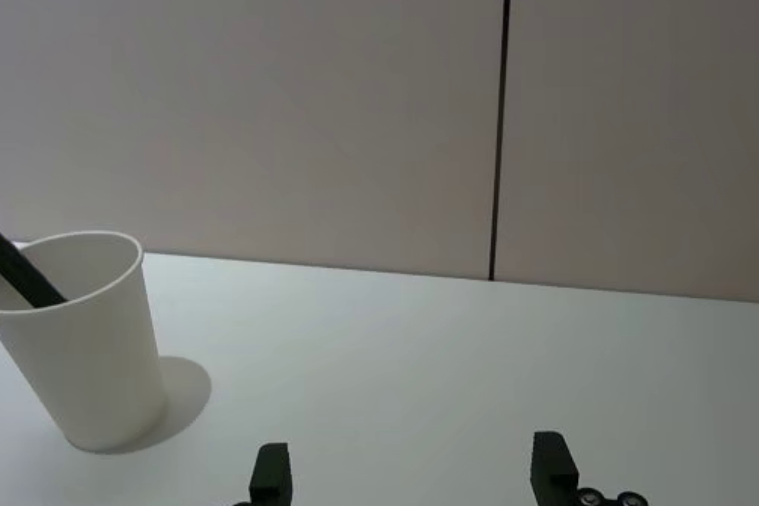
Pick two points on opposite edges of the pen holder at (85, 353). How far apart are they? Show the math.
Real span ≈ 13.1 cm
Edges: (32, 243), (159, 418)
Span in the image = √((159 − 32)² + (418 − 243)²) = 216 px
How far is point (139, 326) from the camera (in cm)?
34.0
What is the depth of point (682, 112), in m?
0.408
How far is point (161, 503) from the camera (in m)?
0.331
